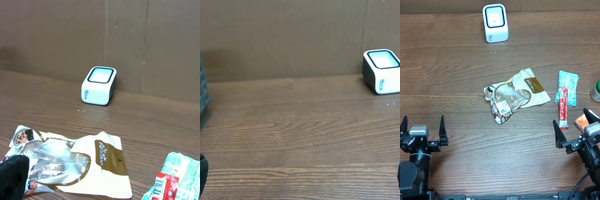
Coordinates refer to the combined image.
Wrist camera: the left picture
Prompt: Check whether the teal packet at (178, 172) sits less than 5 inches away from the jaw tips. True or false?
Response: False.

